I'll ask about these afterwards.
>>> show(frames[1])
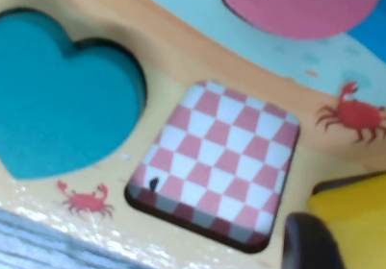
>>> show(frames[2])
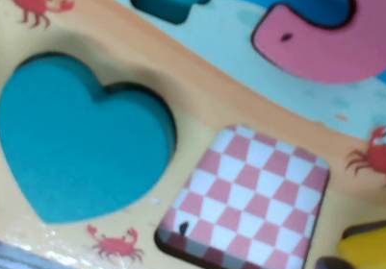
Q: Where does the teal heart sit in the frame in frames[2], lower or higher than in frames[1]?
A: lower
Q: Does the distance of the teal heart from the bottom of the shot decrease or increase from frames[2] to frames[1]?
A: increase
